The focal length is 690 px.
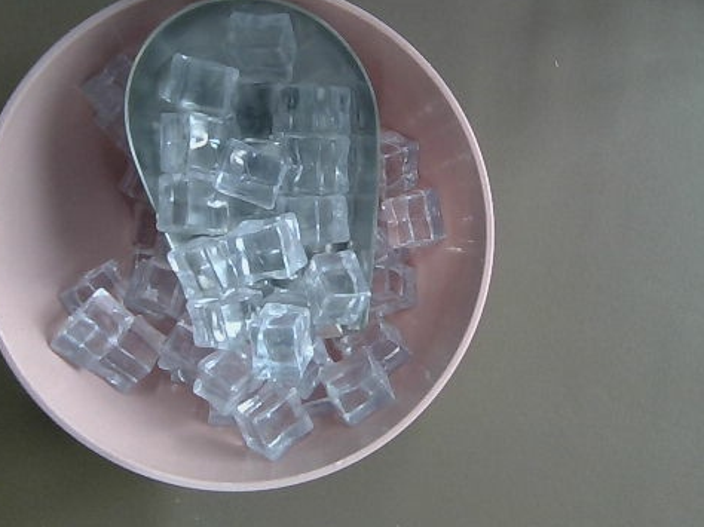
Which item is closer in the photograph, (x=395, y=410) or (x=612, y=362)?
(x=395, y=410)

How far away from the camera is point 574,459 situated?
385mm

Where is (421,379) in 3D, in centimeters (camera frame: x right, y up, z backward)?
(2.9, -4.9, -28.9)

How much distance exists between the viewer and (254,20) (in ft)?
0.853

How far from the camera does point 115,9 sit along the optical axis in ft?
0.848

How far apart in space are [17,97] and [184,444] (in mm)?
154

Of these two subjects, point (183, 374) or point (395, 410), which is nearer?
point (395, 410)

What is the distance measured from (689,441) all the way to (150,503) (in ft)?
0.983

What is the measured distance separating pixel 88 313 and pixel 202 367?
0.054 meters

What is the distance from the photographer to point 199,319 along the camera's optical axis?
0.282m

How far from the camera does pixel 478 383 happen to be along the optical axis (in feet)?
1.242

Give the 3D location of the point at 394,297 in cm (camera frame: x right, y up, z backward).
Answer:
(2.0, -1.6, -32.7)

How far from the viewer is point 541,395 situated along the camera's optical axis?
0.382m

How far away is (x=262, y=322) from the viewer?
278 mm

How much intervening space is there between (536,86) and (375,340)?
0.573 ft

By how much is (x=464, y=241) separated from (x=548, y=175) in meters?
0.107

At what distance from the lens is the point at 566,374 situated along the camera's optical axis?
0.383 m

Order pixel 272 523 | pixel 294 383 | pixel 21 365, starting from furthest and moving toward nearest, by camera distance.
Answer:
pixel 272 523
pixel 294 383
pixel 21 365

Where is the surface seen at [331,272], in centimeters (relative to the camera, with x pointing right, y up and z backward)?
(-0.8, -0.4, -27.9)

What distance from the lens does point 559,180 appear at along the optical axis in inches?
14.89

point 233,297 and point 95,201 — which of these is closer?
point 233,297

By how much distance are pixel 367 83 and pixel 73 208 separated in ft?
0.487

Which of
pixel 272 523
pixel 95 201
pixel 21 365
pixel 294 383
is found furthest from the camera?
pixel 272 523
